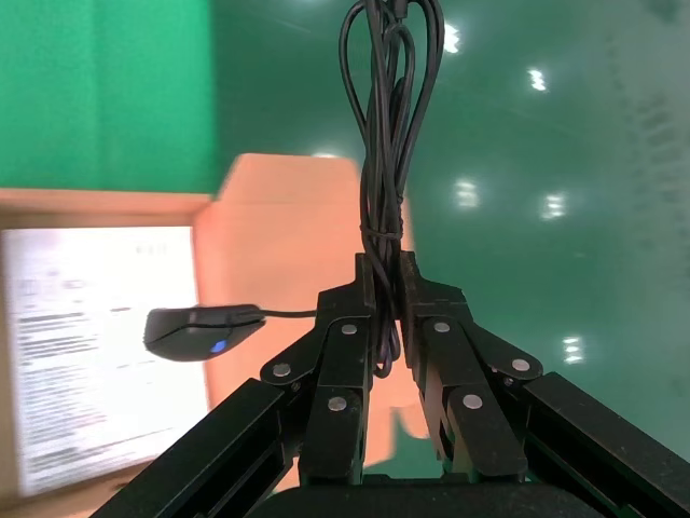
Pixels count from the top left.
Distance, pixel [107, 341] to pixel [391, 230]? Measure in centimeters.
33.6
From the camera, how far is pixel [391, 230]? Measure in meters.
0.147
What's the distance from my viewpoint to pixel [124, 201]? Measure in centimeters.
39.3
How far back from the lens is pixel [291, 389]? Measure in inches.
3.9
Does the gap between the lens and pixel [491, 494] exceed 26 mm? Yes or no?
yes
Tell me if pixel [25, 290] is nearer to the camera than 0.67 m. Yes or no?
yes
